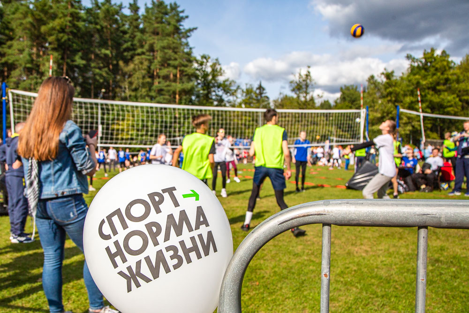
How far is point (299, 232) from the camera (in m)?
4.680
